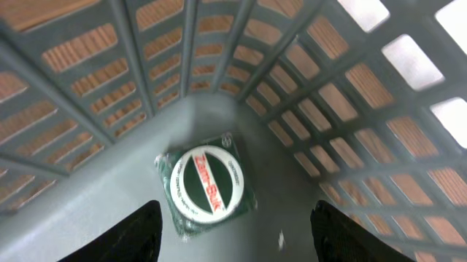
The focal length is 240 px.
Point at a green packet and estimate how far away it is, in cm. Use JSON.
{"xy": [209, 195], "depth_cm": 17.1}
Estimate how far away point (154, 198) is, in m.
0.184
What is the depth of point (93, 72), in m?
0.100
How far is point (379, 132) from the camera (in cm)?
14.1
